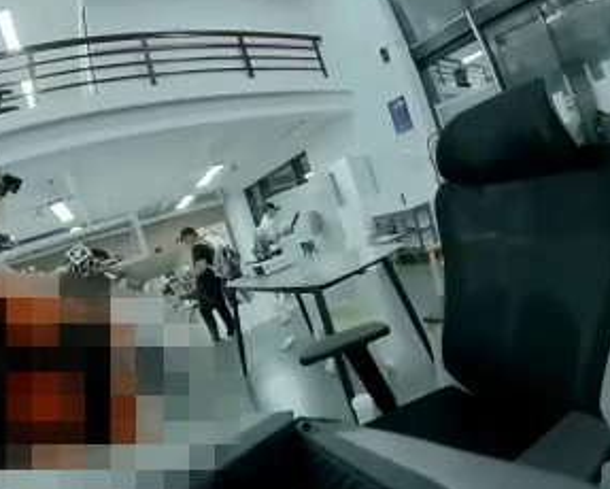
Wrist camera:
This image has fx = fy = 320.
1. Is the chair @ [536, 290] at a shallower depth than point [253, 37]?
Yes.
